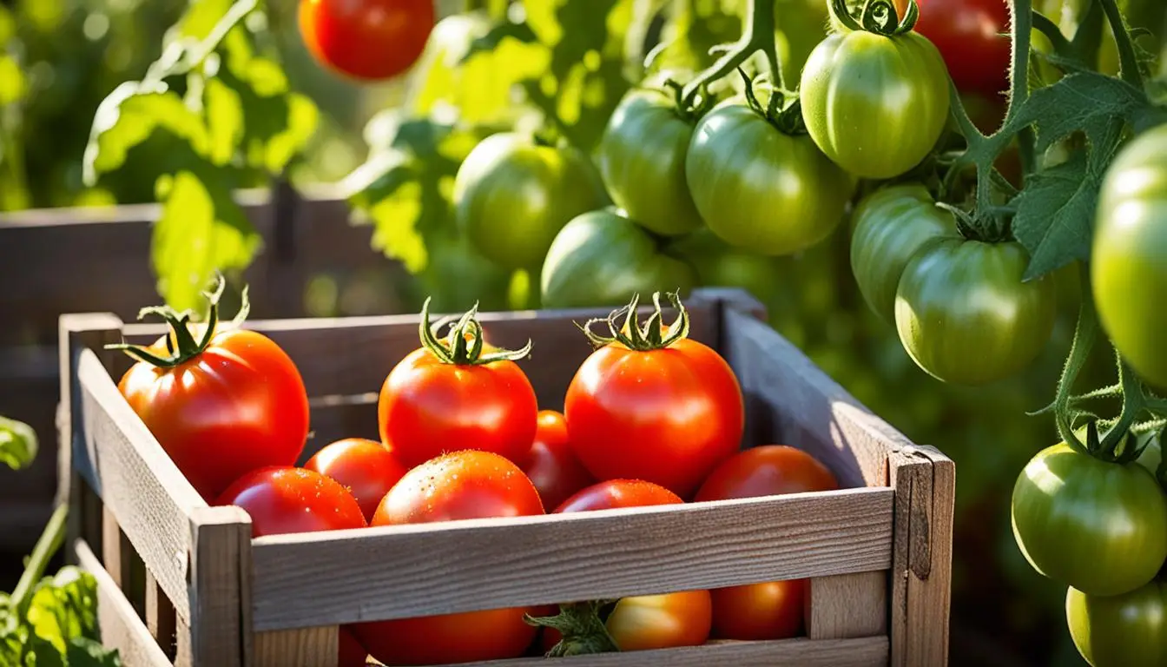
Judging by the image, how wide do you think the green tomato @ (762,182) is?
Answer:
Somewhere near 7.4 centimeters.
Teleop here, how wide is the ripe red tomato @ (219,401) so I can set the jaws?
Answer:
It measures about 8.6 centimeters.
What is the true length of the green tomato calyx @ (182,329), not its size in pixels?
Answer:
around 6.5 centimeters
